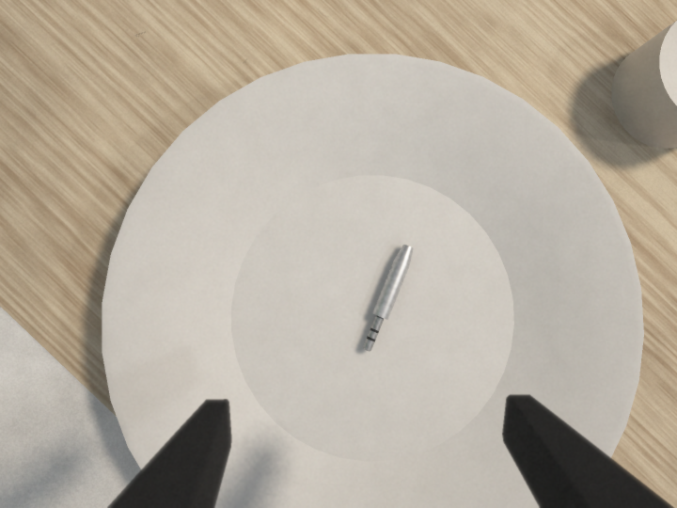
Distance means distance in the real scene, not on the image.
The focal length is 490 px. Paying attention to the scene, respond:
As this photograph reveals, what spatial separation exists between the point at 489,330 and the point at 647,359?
0.069 meters

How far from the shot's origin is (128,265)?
0.573 ft

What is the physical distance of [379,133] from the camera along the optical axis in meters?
0.191

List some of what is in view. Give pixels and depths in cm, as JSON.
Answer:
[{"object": "plug", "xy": [389, 293], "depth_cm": 18.7}, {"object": "plate", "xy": [308, 261], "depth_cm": 19.3}]

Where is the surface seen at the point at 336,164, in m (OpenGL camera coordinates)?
(-0.001, 0.036, -0.193)

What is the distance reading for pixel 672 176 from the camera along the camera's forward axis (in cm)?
20.7

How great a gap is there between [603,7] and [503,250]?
11.6 cm

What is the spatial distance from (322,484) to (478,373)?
0.074 m

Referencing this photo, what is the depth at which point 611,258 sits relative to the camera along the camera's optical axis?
184 millimetres

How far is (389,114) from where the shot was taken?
7.43 inches

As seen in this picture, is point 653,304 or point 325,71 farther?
point 653,304

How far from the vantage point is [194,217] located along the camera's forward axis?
0.598 ft

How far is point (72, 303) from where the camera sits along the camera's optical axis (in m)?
0.191

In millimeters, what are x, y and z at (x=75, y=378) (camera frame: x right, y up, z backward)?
(-103, -49, -190)

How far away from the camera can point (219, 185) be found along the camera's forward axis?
0.184 meters

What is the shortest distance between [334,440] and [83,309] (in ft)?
0.365
